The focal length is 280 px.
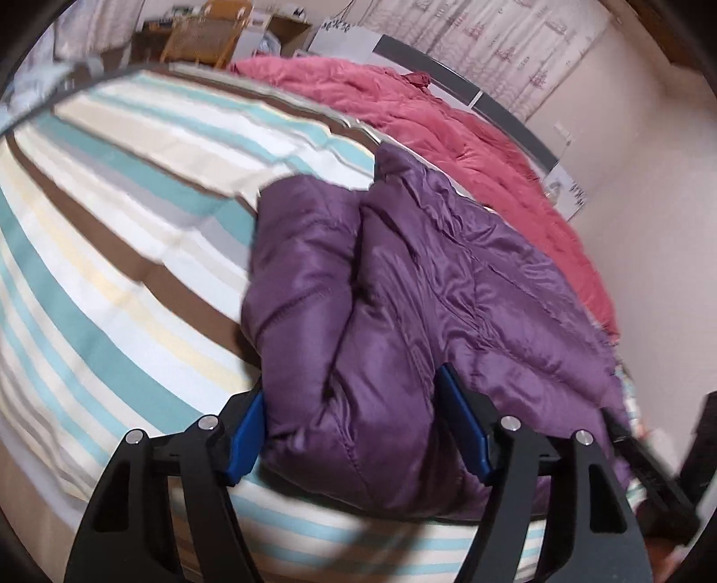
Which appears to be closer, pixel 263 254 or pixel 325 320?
pixel 325 320

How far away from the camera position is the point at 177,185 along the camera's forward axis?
0.157 metres

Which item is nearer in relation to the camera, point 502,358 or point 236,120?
point 502,358

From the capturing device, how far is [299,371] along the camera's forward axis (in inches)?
3.62

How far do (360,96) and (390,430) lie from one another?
699mm

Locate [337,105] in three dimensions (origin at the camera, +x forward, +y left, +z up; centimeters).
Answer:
(49.3, 4.5, 42.6)

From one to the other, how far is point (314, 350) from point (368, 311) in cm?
2.6

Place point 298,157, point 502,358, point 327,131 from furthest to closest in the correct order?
1. point 327,131
2. point 298,157
3. point 502,358

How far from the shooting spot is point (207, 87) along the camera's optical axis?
0.261m

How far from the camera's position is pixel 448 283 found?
0.140m

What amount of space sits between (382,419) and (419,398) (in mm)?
19

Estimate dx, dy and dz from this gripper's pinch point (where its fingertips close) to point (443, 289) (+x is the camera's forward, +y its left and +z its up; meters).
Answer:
(0.006, -0.044, 0.041)

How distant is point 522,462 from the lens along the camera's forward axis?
0.173 ft

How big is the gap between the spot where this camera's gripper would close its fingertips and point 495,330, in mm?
77

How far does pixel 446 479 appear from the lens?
9.0 centimetres

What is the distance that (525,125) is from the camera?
169.3 cm

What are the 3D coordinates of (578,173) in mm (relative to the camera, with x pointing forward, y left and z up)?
(1793, -2100, 1219)

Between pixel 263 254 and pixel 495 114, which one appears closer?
pixel 263 254

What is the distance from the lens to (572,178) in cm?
183.1

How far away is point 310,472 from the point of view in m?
0.081

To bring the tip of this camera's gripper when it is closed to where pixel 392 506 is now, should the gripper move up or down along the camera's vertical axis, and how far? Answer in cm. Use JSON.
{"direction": "down", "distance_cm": 4.6}

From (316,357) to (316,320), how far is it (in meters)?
0.015

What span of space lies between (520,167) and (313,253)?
2.074 m

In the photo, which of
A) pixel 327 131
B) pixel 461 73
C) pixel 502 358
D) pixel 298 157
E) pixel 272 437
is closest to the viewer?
pixel 272 437

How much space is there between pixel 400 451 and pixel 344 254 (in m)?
0.091

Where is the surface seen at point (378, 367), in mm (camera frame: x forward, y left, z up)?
(93, -7, -23)

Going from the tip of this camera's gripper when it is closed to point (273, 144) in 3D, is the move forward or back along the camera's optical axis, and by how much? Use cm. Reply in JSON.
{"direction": "forward", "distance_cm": 9.1}
